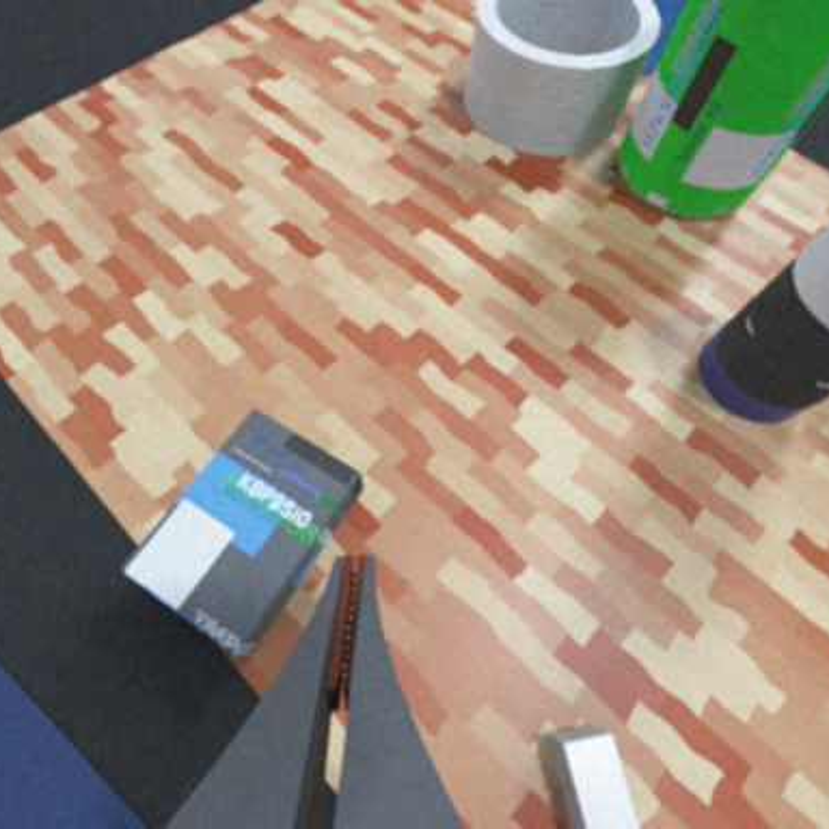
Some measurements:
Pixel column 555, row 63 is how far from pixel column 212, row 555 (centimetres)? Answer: 26.6
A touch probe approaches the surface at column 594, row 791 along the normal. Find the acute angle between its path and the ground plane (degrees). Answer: 90
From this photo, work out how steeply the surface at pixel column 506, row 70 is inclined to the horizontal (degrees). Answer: 90
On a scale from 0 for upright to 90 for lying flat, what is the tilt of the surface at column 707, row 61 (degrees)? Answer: 0
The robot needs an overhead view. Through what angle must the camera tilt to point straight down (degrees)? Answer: 25
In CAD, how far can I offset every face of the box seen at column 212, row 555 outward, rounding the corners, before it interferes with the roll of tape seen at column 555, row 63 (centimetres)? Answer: 21.1
